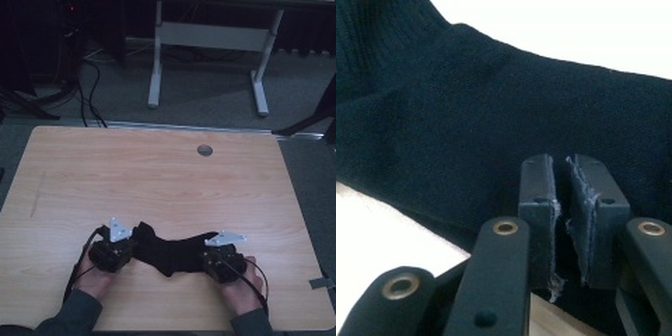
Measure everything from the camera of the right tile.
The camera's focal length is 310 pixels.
Query: Depth to the spot at pixel column 664, row 125, please.
(A) 3.9 inches
(B) 7.2 inches
Result: A
Query: What is the depth value of the sock located at column 514, row 119?
(A) 4.3 inches
(B) 7.0 inches
Result: A
Query: Not the pixel distance, the real one: how far is the spot at pixel column 414, row 227 from the sock located at column 514, row 119?
(A) 1.3 inches
(B) 2.0 inches
Result: B
Query: Tell me which of the spot at pixel column 626, row 77 and the spot at pixel column 580, row 238 is more distant from the lens.
(A) the spot at pixel column 626, row 77
(B) the spot at pixel column 580, row 238
Result: A
Query: which of the spot at pixel column 367, row 29 and the spot at pixel column 608, row 130 does the camera see from farther away
(A) the spot at pixel column 367, row 29
(B) the spot at pixel column 608, row 130
Result: A
Query: Estimate the true distance between the spot at pixel column 468, row 67 and the spot at pixel column 626, row 77.
(A) 1.1 inches
(B) 2.4 inches
Result: B
Query: How far is the spot at pixel column 414, row 227 from where the picture was taken?
(A) 4.2 inches
(B) 6.2 inches
(C) 9.3 inches
(D) 13.8 inches
Result: A
Query: Report the depth value at the spot at pixel column 468, row 67.
(A) 3.1 inches
(B) 4.7 inches
Result: B
